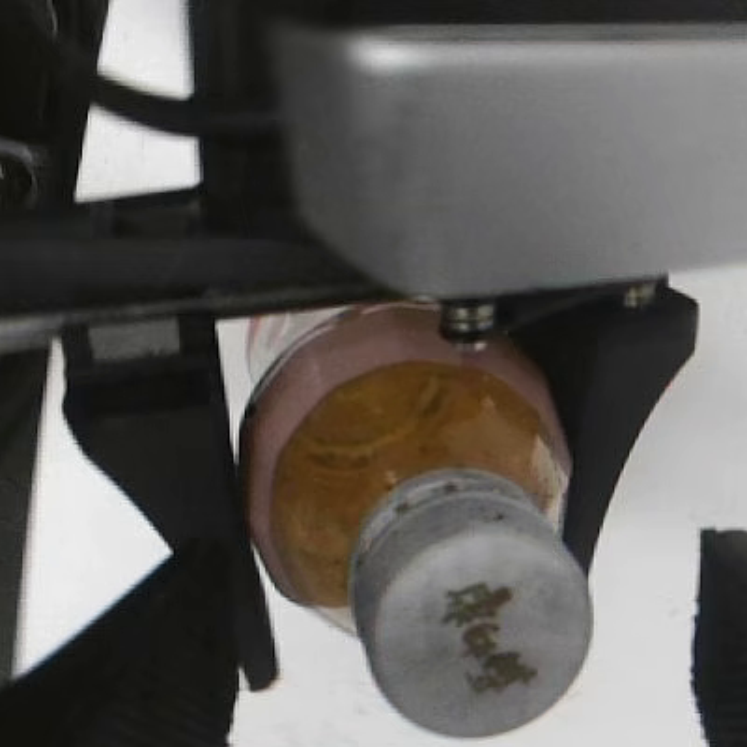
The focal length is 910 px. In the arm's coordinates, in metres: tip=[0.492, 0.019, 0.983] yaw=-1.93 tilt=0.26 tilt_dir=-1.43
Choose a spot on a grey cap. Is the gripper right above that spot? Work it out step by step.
Grey cap: pixel (467, 589)
Going straight down, the gripper lands at: (473, 605)
Offset right in the picture ≈ -0.002 m
Offset up in the picture ≈ 0.007 m
Picture right, in the arm's axes = (cos(yaw), sin(yaw)) = (cos(-1.93), sin(-1.93)) = (-0.352, -0.936)
Picture up, in the arm's axes = (-sin(yaw), cos(yaw)) = (0.936, -0.352)
Move = offset right × picture right + offset up × picture up = -0.002 × (-0.352, -0.936) + 0.007 × (0.936, -0.352) = (0.007, -0.001) m
New position = tip + move = (0.492, 0.019) + (0.007, -0.001) = (0.499, 0.018) m
Length of the move = √(0.007² + (-0.001)²) = 0.007 m
Lined up (within 0.02 m)? 0.007 < 0.02, so yes
